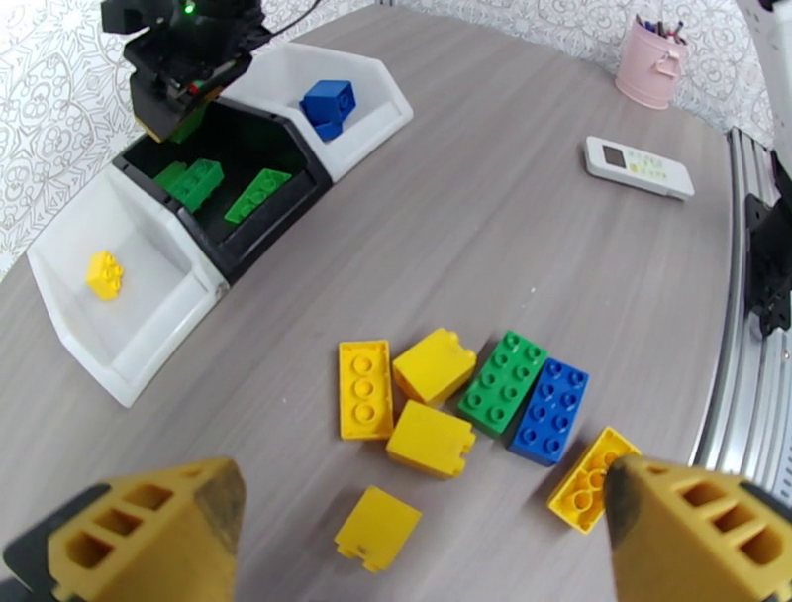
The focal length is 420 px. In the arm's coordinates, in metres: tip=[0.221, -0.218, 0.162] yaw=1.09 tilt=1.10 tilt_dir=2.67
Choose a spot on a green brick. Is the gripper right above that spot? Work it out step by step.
Green brick: at (493, 398)
Where the gripper would land: (416, 521)
Error right in the image ≈ 0.046 m
Error up in the image ≈ 0.074 m
Image right, in the arm's axes = (cos(yaw), sin(yaw)) = (cos(1.09), sin(1.09)) = (0.462, 0.887)
Image up, in the arm's axes = (-sin(yaw), cos(yaw)) = (-0.887, 0.462)
Move = error right × image right + error up × image up = 0.046 × (0.462, 0.887) + 0.074 × (-0.887, 0.462) = (-0.044, 0.075) m
Target = tip + move = (0.221, -0.218) + (-0.044, 0.075) = (0.177, -0.143) m
Distance to move = √((-0.044)² + 0.075²) = 0.087 m
Lined up (within 0.02 m)? 0.087 ≥ 0.02, so no
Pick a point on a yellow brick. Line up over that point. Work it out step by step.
Yellow brick: at (380, 523)
Where the gripper would land: (416, 521)
Error right in the image ≈ -0.019 m
Error up in the image ≈ -0.002 m
Image right, in the arm's axes = (cos(yaw), sin(yaw)) = (cos(1.09), sin(1.09)) = (0.462, 0.887)
Image up, in the arm's axes = (-sin(yaw), cos(yaw)) = (-0.887, 0.462)
Move = error right × image right + error up × image up = -0.019 × (0.462, 0.887) + (-0.002) × (-0.887, 0.462) = (-0.007, -0.018) m
Target = tip + move = (0.221, -0.218) + (-0.007, -0.018) = (0.214, -0.236) m
Distance to move = √((-0.007)² + (-0.018)²) = 0.019 m
Lined up before the move (within 0.02 m)? 0.019 < 0.02, so yes
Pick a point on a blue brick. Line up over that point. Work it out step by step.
Blue brick: at (553, 404)
Where the gripper would land: (416, 521)
Error right in the image ≈ 0.084 m
Error up in the image ≈ 0.068 m
Image right, in the arm's axes = (cos(yaw), sin(yaw)) = (cos(1.09), sin(1.09)) = (0.462, 0.887)
Image up, in the arm's axes = (-sin(yaw), cos(yaw)) = (-0.887, 0.462)
Move = error right × image right + error up × image up = 0.084 × (0.462, 0.887) + 0.068 × (-0.887, 0.462) = (-0.022, 0.106) m
Target = tip + move = (0.221, -0.218) + (-0.022, 0.106) = (0.199, -0.112) m
Distance to move = √((-0.022)² + 0.106²) = 0.108 m
Lined up before the move (within 0.02 m)? 0.108 ≥ 0.02, so no
